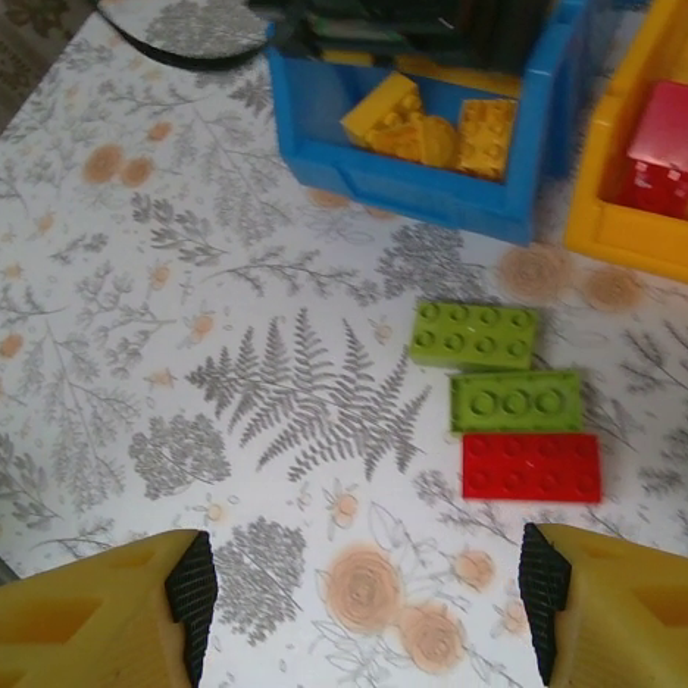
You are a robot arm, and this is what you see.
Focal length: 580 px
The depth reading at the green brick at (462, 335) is 302 millimetres.
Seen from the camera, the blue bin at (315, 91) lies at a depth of 329 millimetres.
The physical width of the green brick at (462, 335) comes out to 34 millimetres.
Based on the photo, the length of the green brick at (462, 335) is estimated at 61 millimetres.
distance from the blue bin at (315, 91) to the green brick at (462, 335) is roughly 163 millimetres
